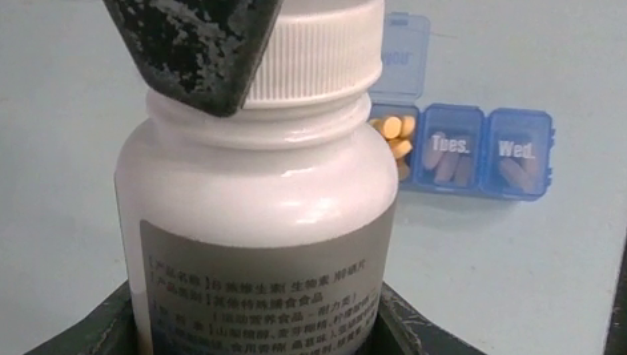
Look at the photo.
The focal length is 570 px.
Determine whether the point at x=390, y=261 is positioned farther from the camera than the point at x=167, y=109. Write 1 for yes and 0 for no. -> 1
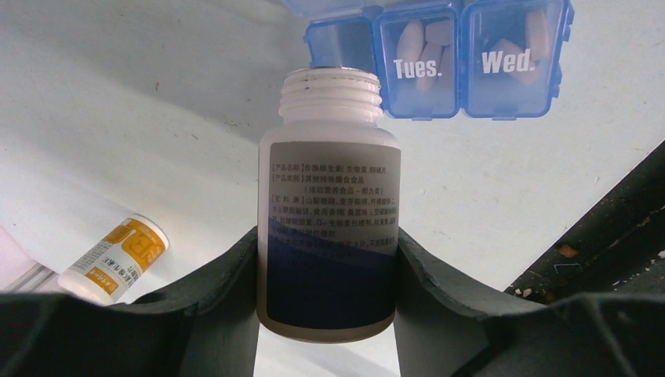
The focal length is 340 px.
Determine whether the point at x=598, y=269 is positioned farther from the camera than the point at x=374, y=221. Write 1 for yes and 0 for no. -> 1
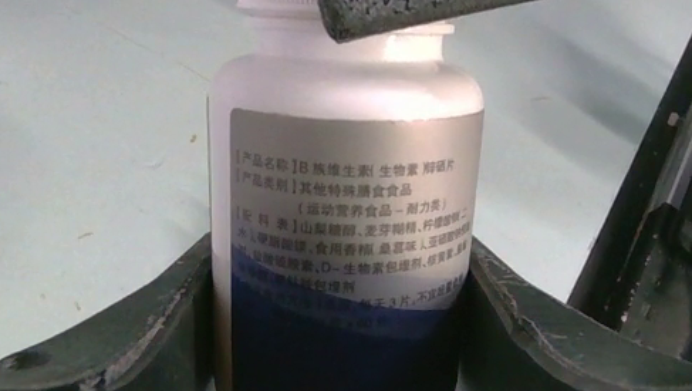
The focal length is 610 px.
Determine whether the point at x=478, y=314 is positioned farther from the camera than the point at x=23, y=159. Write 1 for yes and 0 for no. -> 0
